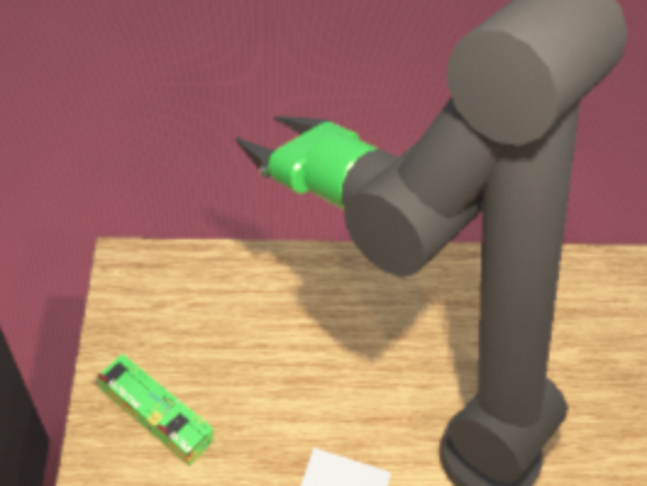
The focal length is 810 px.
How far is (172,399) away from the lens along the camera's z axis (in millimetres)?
1044

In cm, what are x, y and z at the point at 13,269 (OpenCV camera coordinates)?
(-84.0, 7.2, 213.1)

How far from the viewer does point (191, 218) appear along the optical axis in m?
2.295

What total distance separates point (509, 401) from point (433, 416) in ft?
0.708

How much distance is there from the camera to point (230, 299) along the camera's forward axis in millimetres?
1203

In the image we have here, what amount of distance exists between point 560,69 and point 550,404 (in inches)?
19.07

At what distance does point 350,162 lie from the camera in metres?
0.839

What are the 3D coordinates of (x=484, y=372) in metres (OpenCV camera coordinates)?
(0.178, 0.144, 0.904)

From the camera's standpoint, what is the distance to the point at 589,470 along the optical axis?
1.076 meters

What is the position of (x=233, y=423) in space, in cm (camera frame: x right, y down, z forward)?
(-12.2, 24.4, 107.3)

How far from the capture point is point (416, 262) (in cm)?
77.8

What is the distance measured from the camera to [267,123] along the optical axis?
2.571m

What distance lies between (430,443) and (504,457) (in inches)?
6.10

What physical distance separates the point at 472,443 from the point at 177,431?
368 millimetres

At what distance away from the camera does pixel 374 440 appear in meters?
1.076

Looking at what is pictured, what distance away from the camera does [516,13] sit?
631 mm
